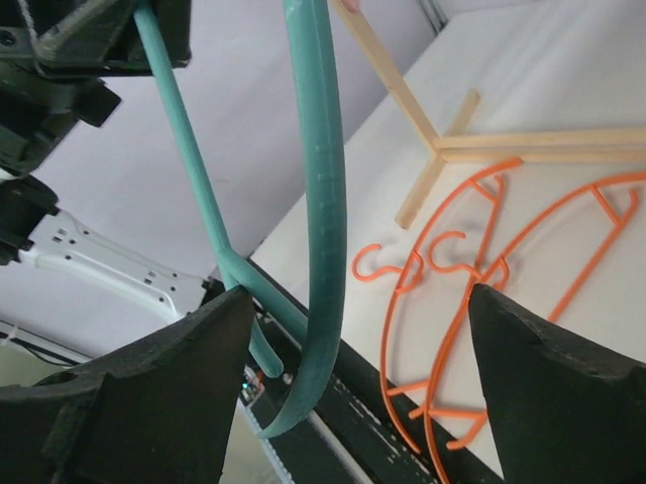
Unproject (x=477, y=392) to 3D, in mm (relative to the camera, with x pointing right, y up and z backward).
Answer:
(157, -154, -428)

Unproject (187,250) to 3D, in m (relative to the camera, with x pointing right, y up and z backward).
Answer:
(-0.265, -0.017, -0.889)

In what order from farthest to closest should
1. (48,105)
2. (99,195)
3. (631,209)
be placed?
(99,195) → (631,209) → (48,105)

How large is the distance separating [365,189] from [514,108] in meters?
0.273

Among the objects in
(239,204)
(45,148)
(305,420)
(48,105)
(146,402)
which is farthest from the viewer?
(239,204)

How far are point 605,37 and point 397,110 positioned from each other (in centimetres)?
36.9

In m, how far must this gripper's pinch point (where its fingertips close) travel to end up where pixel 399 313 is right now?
0.420

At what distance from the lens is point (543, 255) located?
467 mm

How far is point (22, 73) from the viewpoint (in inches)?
9.86

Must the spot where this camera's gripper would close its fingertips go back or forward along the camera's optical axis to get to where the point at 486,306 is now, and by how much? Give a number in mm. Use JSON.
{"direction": "back", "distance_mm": 25}

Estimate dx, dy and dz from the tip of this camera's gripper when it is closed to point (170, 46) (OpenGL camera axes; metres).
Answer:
(-0.074, 0.095, -0.030)

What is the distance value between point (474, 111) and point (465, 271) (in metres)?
0.315

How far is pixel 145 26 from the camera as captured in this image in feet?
0.516

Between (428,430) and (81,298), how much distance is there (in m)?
0.664

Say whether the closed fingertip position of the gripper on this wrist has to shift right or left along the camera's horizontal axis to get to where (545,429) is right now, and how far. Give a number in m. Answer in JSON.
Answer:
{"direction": "right", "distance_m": 0.031}

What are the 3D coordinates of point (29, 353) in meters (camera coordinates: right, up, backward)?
(-0.507, -0.194, -0.803)

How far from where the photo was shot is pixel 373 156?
0.804 m

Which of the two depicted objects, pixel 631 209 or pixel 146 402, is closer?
pixel 146 402

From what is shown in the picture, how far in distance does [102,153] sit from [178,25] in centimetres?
68.5

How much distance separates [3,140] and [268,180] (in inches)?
25.34

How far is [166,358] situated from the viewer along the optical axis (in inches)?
3.45

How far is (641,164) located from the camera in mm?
452

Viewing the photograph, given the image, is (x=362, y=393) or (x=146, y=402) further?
(x=362, y=393)

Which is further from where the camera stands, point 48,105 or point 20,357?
point 20,357

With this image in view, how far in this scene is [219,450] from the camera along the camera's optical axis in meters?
0.117

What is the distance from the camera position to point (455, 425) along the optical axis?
1.394ft

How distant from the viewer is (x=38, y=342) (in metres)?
0.790
